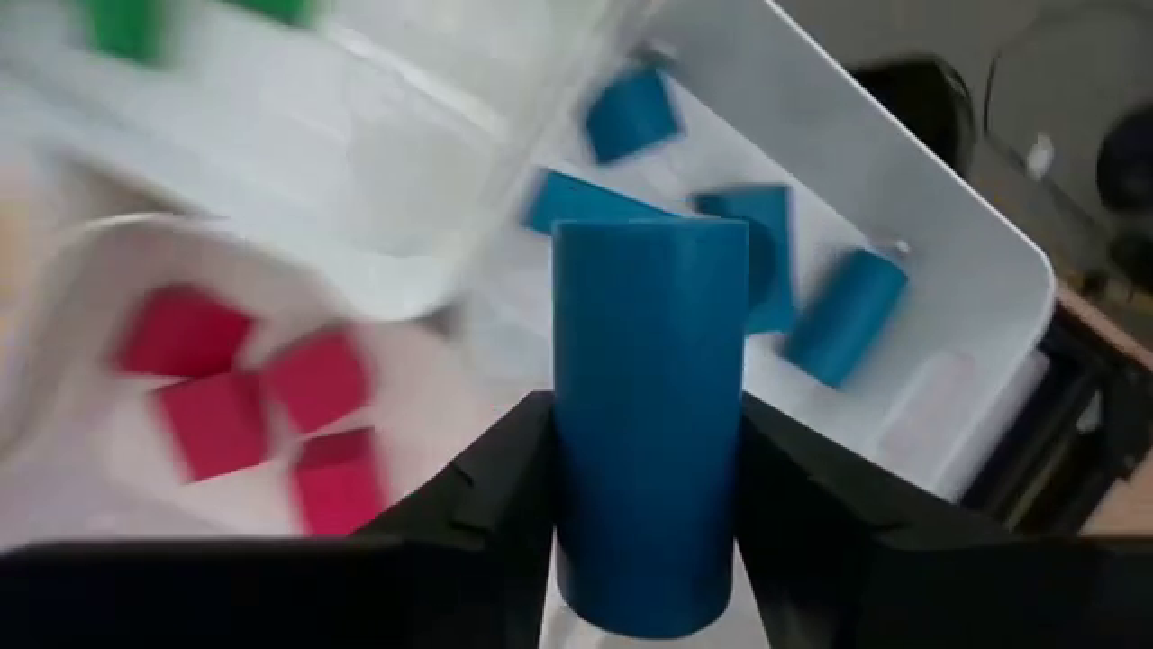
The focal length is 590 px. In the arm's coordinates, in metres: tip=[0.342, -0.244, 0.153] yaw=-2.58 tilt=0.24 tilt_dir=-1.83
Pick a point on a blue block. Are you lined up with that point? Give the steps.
Blue block: pixel (649, 424)
Going straight down, the gripper lands at: (631, 423)
Offset right in the image ≈ -0.005 m, ignoring height (the point only appears right of the landing spot because of the viewpoint)
Offset up in the image ≈ 0.010 m
Image right, in the arm's axes = (cos(yaw), sin(yaw)) = (cos(-2.58), sin(-2.58)) = (-0.846, -0.533)
Image up, in the arm's axes = (-sin(yaw), cos(yaw)) = (0.533, -0.846)
Move = offset right × image right + offset up × image up = -0.005 × (-0.846, -0.533) + 0.010 × (0.533, -0.846) = (0.010, -0.006) m
New position = tip + move = (0.342, -0.244) + (0.010, -0.006) = (0.352, -0.250) m
Length of the move = √(0.010² + (-0.006)²) = 0.012 m
Lined up (within 0.02 m)? 0.012 < 0.02, so yes
